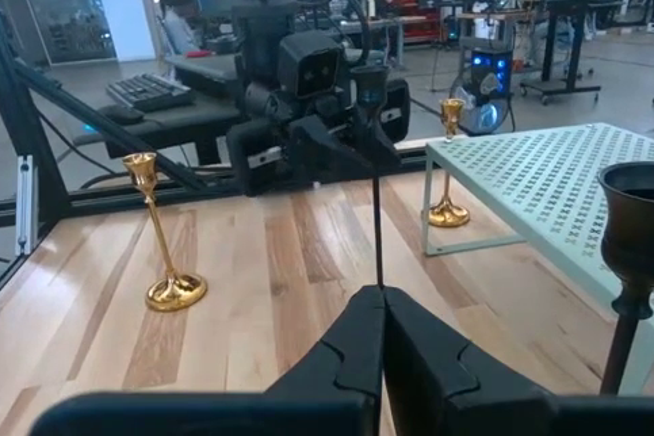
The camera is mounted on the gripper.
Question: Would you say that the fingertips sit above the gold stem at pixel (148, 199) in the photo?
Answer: no

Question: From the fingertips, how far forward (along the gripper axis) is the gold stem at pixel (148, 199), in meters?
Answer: 0.322 m

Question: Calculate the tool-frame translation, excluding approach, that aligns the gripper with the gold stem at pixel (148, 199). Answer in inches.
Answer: left: 7.9 in; down: 2.7 in

